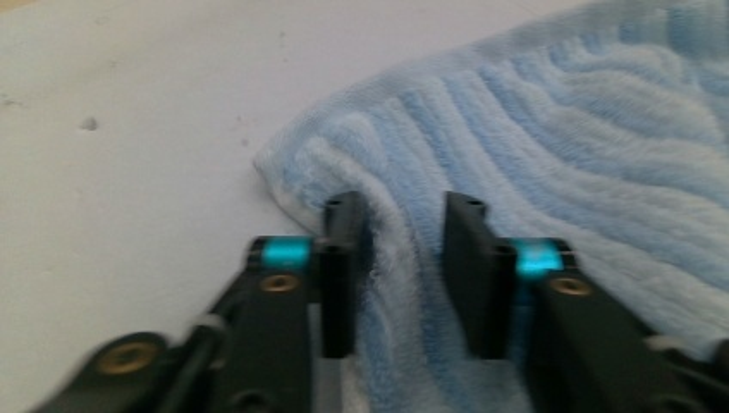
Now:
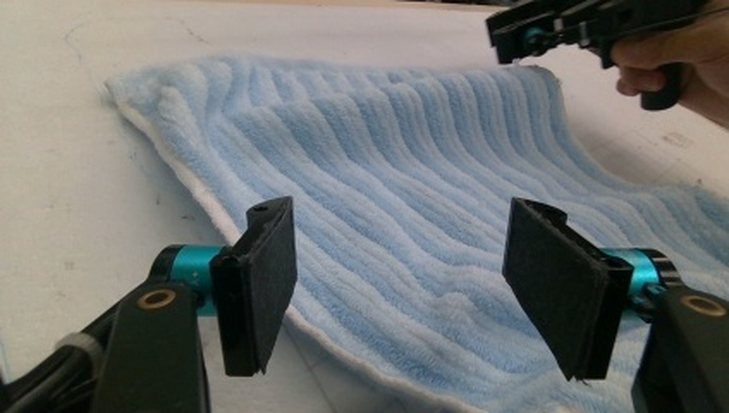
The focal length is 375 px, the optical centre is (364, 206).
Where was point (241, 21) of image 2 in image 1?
[99, 24]
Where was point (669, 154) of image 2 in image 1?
out of view
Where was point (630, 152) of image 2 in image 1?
out of view
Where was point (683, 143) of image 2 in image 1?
out of view
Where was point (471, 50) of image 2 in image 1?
out of view
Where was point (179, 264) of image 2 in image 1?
on the gripper
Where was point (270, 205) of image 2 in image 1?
on the gripper
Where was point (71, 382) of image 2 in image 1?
on the gripper
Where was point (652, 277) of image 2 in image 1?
on the gripper
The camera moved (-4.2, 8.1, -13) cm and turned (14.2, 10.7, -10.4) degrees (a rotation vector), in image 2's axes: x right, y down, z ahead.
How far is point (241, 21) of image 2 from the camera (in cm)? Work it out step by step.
Match in image 1: (99, 24)
Lens distortion: small
Corrected for the turn = (99, 24) rotated by (-14.2, -10.7, 10.4) degrees = (48, 59)
Parallax in x = 48 − 241 = -193 px
Pixels from centre = 48 − 364 = -316 px
Depth = (focal length × move right − pixels from centre × move ahead) ÷ parallax = (375 × (-4.2) − (-316) × (-13)) ÷ (-193) = (-1575 − 4108) ÷ (-193) = -5683 ÷ (-193) = 29.4 cm
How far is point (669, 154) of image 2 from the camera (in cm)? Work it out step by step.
Match in image 1: out of view, so can't triangulate
Depth ≈ 35.7 cm
